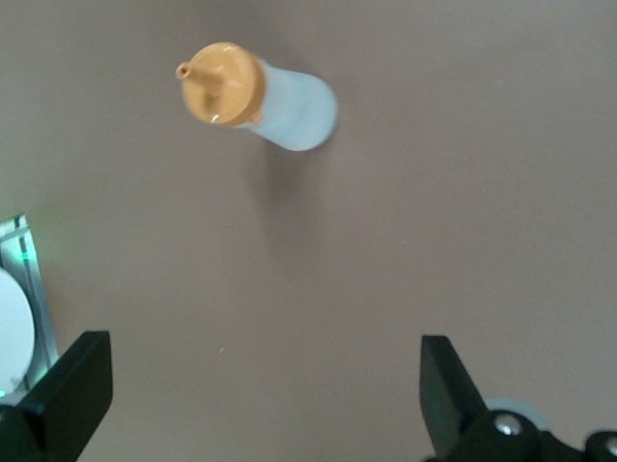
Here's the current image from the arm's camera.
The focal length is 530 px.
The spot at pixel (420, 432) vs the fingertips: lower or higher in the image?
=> lower
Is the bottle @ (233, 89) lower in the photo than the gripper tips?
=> no
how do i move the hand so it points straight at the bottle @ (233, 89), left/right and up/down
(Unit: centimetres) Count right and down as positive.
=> [-3.3, -7.9]
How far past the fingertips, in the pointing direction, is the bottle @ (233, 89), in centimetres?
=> 18.6
